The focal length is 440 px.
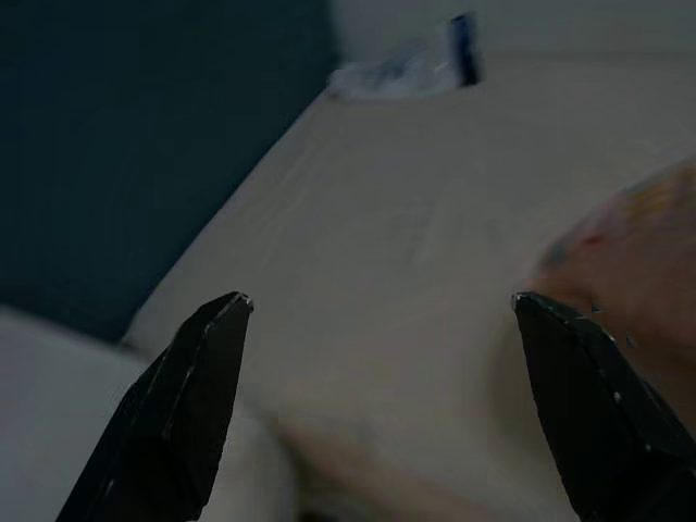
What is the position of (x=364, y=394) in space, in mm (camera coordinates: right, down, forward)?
(13, 144, 482)

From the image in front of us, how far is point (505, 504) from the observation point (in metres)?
0.390

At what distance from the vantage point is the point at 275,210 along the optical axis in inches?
30.69

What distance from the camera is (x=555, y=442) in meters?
0.088

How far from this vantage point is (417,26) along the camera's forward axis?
0.922 meters

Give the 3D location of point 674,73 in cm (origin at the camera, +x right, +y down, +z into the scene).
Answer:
(57.8, -33.6, 79.7)

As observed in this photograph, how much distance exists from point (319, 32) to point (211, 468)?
39.16 inches

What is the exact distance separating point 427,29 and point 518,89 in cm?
23.7

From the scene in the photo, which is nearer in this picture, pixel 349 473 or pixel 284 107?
pixel 349 473

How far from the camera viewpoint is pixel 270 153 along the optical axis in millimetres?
878

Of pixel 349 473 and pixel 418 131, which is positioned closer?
pixel 349 473

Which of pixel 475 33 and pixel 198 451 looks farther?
pixel 475 33

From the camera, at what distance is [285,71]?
0.869m

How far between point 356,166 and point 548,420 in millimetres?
737

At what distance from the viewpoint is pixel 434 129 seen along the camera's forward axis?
81.1cm

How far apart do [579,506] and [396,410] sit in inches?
15.73

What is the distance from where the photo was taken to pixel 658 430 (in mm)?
66

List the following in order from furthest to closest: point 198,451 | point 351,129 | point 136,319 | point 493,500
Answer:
point 351,129 > point 136,319 > point 493,500 > point 198,451

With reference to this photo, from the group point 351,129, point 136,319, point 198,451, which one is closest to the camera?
point 198,451

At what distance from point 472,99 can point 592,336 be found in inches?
32.98

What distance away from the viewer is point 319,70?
95.6 centimetres

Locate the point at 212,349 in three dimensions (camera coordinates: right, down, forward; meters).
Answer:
(-0.027, 0.017, 0.085)

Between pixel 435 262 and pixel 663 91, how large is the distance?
1.852 ft
